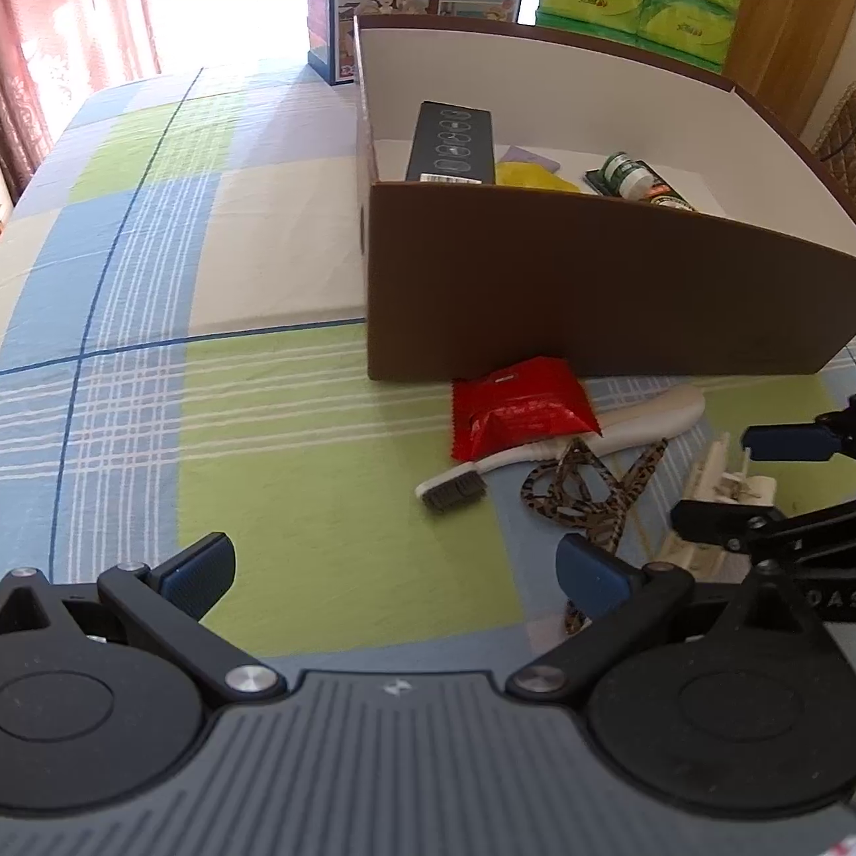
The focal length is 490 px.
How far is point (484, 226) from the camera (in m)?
0.164
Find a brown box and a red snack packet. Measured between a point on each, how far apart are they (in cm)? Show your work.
Brown box: at (481, 277), depth ≈ 18.8 cm
Red snack packet: at (533, 400), depth ≈ 21.7 cm
Gap in the image plane ≈ 5.5 cm
Depth gap = 21.7 - 18.8 = 2.9 cm
Distance = sqrt(gap in the image plane^2 + depth gap^2) = sqrt(5.5^2 + 2.9^2) = 6.2 cm
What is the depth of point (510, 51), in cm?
29.3
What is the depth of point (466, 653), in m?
0.188
